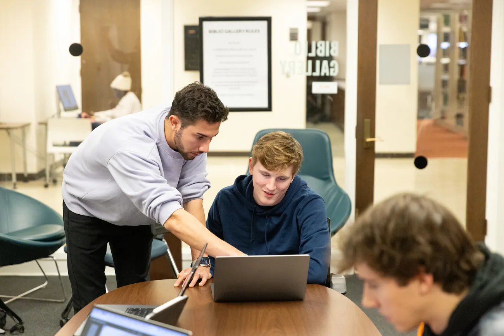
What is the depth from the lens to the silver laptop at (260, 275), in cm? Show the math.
Edge pixels: (213, 279), (307, 277)
Physical span across the view ≈ 29.5 cm
Span in pixels = √((307 - 213)² + (279 - 277)²) = 94 px
Focal length ≈ 520 px
Distance from the camera = focal length × physical span / span in pixels = 520 × 29.5 / 94 = 163.2 cm
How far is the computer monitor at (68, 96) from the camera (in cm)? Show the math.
Edge pixels: (62, 84), (71, 110)
Physical span across the view ≈ 21.2 cm
Span in pixels = √((71 - 62)² + (110 - 84)²) = 28 px
Distance from the camera = focal length × physical span / span in pixels = 520 × 21.2 / 28 = 393.7 cm
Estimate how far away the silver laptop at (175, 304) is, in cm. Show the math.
Edge pixels: (103, 306), (207, 243)
Physical span across the view ≈ 34.1 cm
Span in pixels = √((207 - 103)² + (306 - 243)²) = 122 px
Distance from the camera = focal length × physical span / span in pixels = 520 × 34.1 / 122 = 145.3 cm
